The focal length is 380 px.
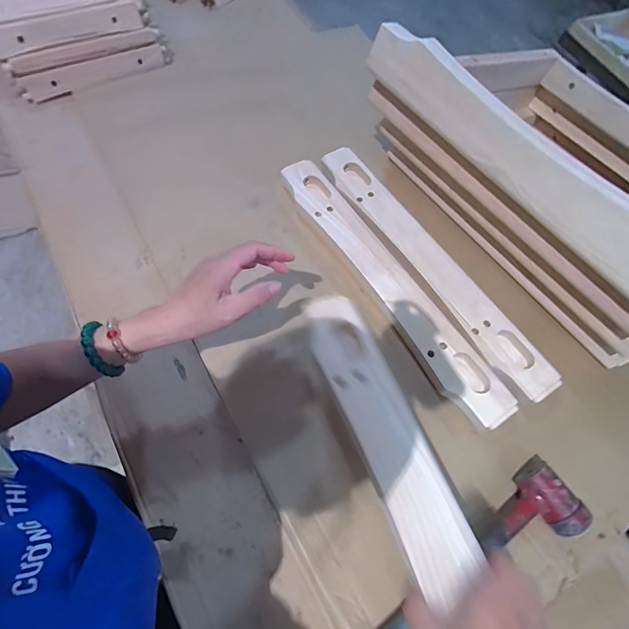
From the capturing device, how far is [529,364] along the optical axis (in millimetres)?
496

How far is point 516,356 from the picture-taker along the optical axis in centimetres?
50.0

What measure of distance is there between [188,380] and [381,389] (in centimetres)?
24.6

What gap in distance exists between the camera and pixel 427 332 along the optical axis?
50.8cm

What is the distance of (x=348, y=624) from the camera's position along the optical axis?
14.89 inches

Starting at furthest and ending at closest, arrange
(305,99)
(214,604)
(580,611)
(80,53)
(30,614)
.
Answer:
(305,99) → (80,53) → (580,611) → (214,604) → (30,614)

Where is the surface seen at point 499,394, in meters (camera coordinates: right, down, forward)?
(0.234, 0.101, 0.476)

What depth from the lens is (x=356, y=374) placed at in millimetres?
409

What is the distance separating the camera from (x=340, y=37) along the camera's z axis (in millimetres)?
911

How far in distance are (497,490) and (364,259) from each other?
342 millimetres

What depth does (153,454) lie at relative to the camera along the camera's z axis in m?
0.442

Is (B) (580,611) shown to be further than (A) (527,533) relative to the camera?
Yes

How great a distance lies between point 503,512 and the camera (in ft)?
1.402

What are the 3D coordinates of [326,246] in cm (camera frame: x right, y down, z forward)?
(1.8, -10.7, 59.3)

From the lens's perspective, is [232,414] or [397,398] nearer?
[397,398]

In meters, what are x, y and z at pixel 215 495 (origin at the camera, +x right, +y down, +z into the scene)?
(-0.113, 0.206, 0.428)

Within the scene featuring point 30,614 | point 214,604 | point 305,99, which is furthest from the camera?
point 305,99

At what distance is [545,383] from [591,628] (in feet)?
1.038

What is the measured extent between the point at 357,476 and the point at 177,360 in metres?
0.266

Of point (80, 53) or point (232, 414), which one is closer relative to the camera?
point (232, 414)

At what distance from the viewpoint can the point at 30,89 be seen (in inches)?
27.12

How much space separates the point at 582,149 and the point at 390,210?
1.226ft

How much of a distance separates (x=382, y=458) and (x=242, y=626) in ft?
0.739
